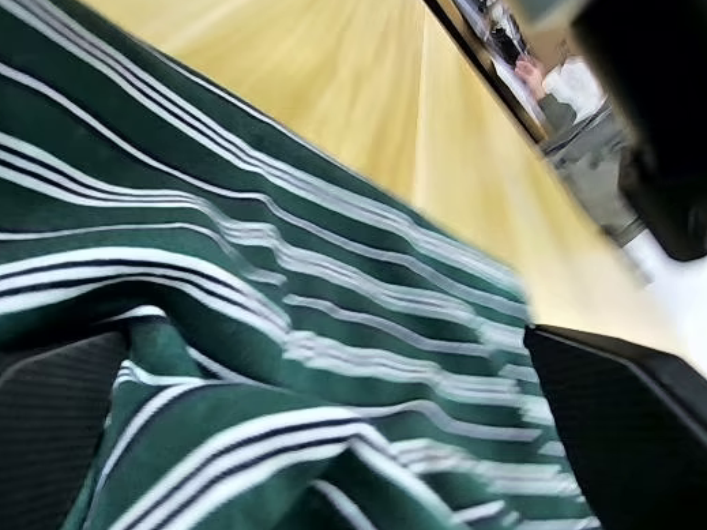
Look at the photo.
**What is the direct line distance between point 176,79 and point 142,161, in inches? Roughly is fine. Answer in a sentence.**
Measured point to point, point 176,79 and point 142,161 are 2 in apart.

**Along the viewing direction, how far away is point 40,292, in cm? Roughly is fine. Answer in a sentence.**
The distance from the camera to point 40,292 is 7 cm.

